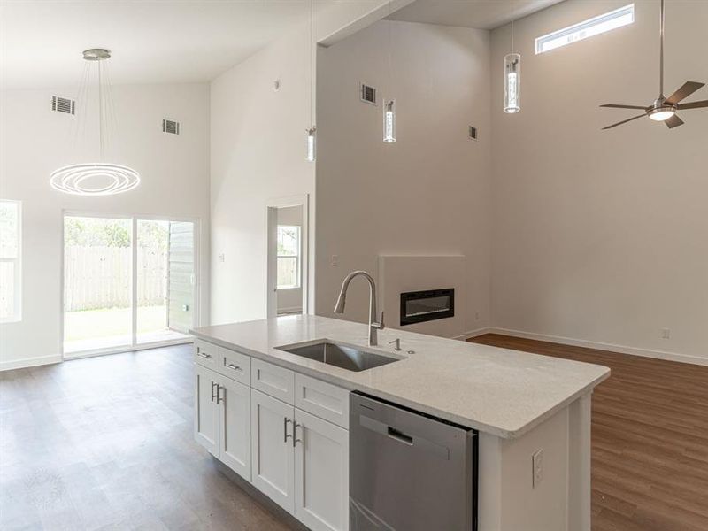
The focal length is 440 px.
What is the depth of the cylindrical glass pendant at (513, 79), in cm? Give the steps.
Edge pixels: (512, 53), (511, 113)
Real size ≈ 32.3 cm
Size in pixels = sqrt((512 - 511)^2 + (113 - 53)^2) = 60 px
Depth = focal length * real size / size in pixels = 440 * 32.3 / 60 = 236.9 cm
